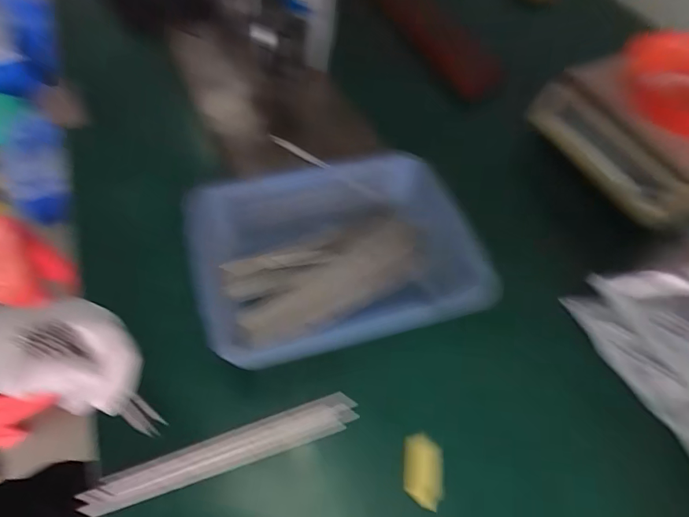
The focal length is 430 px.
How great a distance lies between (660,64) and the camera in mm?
634

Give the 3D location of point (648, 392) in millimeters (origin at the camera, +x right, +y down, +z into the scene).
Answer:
(346, 152, 504)

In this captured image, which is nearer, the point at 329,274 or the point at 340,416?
the point at 340,416

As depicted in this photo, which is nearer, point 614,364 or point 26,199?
point 614,364

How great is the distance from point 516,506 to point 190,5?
92.0 centimetres

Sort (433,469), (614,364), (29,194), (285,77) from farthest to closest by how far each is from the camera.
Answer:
(29,194), (285,77), (614,364), (433,469)

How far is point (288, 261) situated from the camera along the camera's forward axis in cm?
53.7

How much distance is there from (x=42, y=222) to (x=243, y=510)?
915mm

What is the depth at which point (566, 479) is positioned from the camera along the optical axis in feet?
1.558

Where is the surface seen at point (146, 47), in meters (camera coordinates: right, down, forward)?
(-0.385, -0.410, 0.824)

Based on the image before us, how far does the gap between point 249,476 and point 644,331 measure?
0.875 meters

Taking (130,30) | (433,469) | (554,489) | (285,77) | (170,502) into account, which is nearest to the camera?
(433,469)

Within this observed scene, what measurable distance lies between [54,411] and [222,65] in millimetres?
897

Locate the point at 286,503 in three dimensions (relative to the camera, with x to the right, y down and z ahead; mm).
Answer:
(-135, 564, 991)

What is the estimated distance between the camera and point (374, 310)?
1.629ft

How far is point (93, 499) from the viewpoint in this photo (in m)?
0.398

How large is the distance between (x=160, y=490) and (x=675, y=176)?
2.376 feet

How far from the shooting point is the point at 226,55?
0.739 meters

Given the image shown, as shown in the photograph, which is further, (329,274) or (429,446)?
(329,274)

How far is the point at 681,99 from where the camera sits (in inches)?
24.00

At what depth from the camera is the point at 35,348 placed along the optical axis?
238 millimetres

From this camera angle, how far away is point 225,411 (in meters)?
0.635

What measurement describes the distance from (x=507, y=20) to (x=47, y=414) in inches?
57.23
